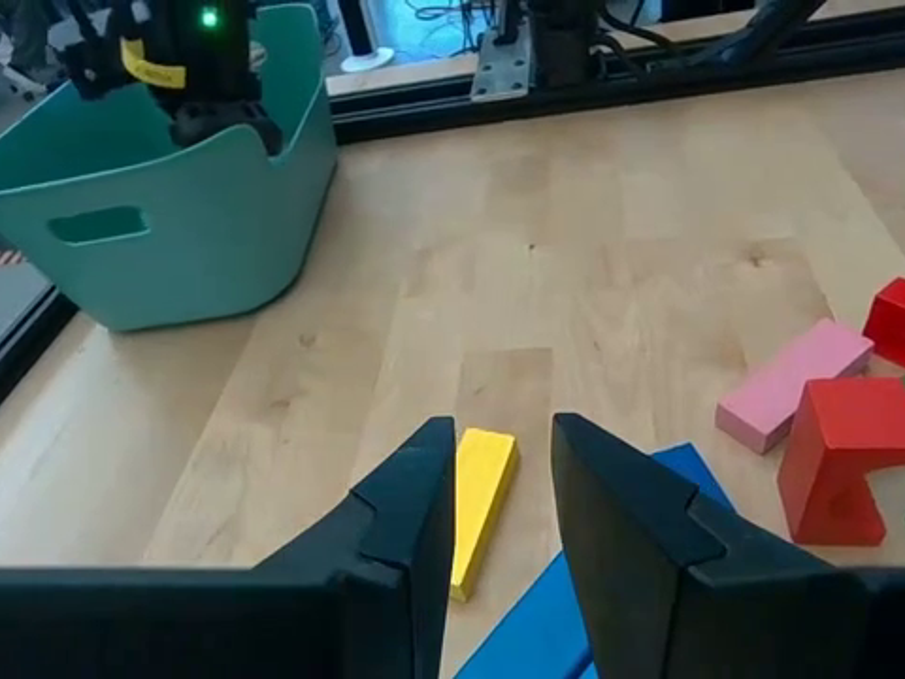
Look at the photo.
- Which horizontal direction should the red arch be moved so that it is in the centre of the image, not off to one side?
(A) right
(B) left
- B
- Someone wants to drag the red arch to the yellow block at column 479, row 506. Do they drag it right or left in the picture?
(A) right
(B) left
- B
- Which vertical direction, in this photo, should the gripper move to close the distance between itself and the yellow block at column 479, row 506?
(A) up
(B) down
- B
